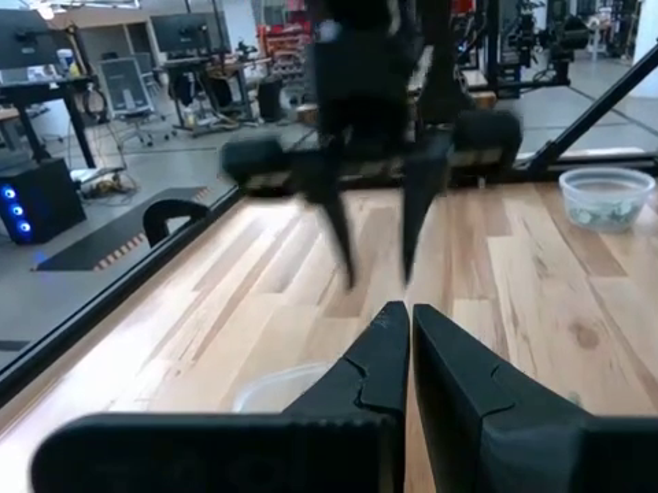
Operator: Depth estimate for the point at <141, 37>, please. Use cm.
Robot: 454.5 centimetres
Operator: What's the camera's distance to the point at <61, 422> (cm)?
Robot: 36.7 centimetres
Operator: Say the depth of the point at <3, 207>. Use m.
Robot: 2.839 metres
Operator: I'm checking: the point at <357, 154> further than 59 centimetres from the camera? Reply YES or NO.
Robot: NO
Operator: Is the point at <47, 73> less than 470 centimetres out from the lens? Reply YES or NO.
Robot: YES
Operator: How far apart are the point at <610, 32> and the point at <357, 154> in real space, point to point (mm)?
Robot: 4062 millimetres
